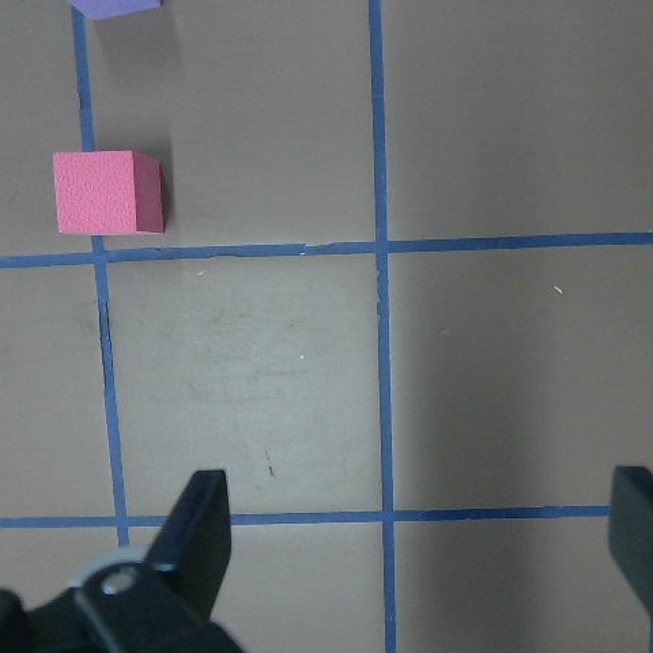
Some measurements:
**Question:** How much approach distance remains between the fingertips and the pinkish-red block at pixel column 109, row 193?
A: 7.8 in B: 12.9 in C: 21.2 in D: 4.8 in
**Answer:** B

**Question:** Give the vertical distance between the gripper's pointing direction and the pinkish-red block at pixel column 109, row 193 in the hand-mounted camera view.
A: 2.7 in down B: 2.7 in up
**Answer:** B

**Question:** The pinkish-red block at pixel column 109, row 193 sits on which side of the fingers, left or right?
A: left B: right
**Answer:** A

